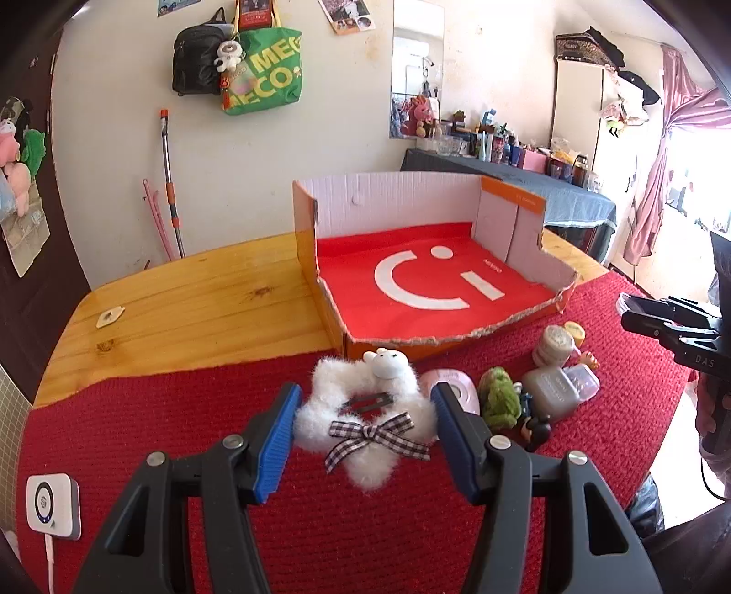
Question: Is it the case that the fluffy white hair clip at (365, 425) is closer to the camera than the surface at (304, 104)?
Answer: yes

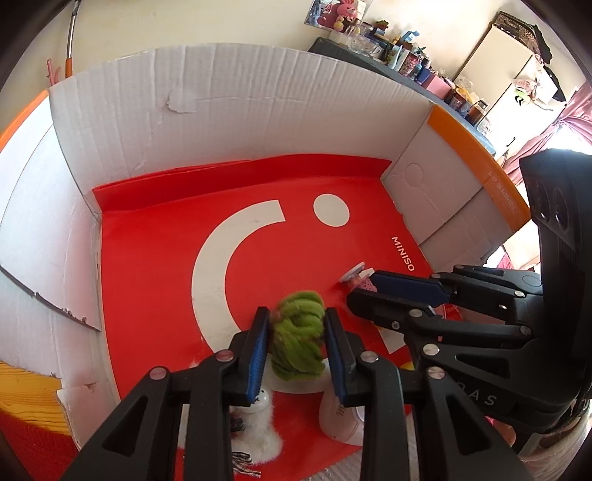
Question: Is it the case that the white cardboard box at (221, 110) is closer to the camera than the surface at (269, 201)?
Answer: yes

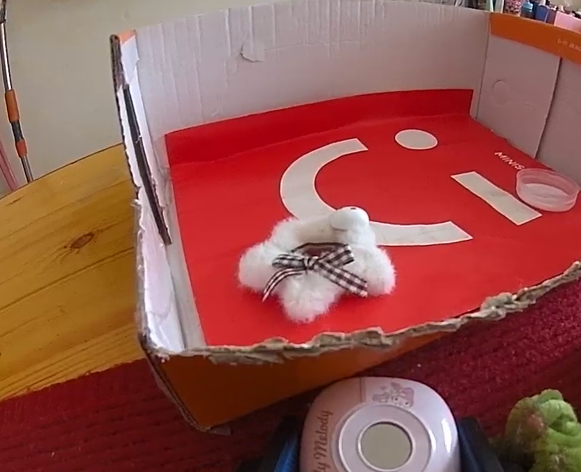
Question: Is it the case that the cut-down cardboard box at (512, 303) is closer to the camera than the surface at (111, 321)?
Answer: yes

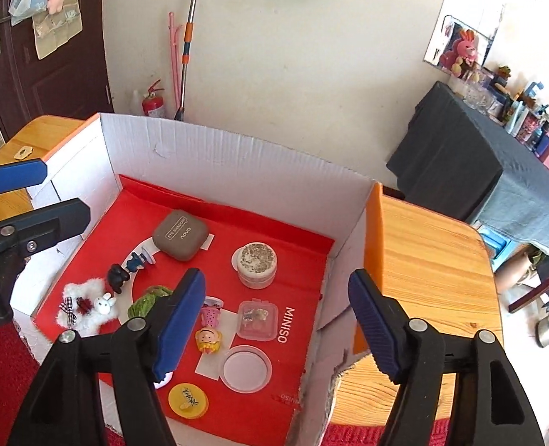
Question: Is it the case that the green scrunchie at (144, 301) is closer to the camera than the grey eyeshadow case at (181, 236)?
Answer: yes

